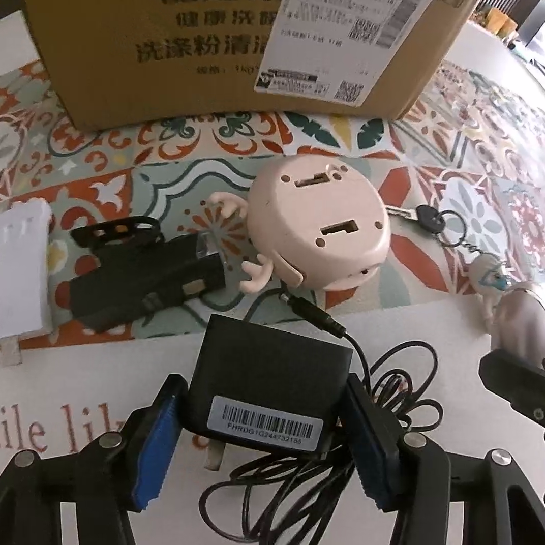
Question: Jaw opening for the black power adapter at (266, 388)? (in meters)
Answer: 0.051 m

